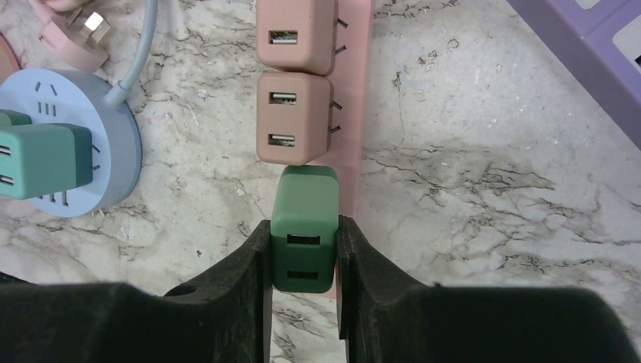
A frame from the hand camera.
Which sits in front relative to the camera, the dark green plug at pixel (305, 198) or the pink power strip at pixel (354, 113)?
The dark green plug is closer to the camera.
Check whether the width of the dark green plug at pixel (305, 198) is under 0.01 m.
No
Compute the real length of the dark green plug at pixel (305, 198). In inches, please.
I'd guess 2 in.
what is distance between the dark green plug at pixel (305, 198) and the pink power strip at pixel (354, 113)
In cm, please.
About 7 cm, straight-line.
